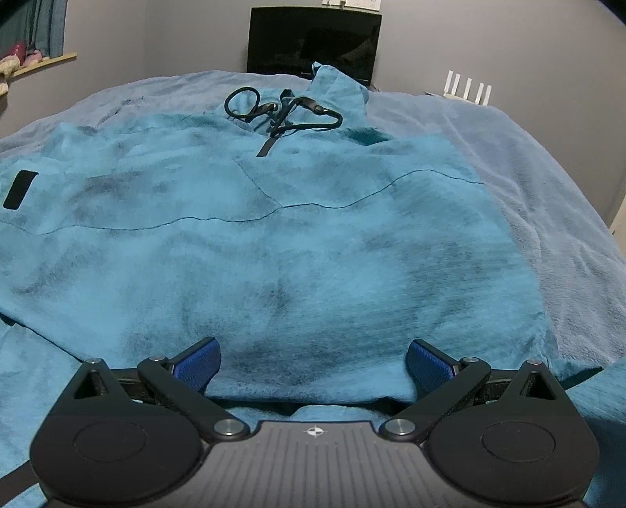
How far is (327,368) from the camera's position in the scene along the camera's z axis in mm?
139

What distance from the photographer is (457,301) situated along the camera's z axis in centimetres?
15.7

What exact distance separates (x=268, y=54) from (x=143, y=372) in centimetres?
192.1

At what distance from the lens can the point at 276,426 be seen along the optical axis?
2.19 inches

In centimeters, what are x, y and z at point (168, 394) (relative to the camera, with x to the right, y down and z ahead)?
(-3.9, 3.5, 6.5)

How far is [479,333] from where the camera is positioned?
0.144 meters

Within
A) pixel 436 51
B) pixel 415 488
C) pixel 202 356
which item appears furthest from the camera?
pixel 436 51

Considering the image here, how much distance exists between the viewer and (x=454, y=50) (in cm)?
115.0

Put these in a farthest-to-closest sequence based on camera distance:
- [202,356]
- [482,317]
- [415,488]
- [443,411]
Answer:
1. [482,317]
2. [202,356]
3. [443,411]
4. [415,488]

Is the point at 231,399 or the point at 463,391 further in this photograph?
the point at 231,399

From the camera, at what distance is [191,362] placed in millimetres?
94

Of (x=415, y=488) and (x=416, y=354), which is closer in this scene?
(x=415, y=488)

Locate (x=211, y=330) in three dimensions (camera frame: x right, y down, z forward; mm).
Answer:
(-55, 35, 146)

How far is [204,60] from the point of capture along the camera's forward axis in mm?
1543

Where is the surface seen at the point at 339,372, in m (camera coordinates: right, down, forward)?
(0.013, 0.054, 0.138)

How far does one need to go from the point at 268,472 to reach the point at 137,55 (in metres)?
2.615

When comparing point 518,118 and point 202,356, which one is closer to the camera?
point 202,356

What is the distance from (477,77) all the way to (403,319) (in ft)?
5.850

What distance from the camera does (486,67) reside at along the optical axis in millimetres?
1144

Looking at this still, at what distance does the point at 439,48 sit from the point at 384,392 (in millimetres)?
1804

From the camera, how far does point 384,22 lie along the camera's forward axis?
3.811 feet

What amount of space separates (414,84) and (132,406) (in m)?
1.813

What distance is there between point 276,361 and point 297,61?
1.826m
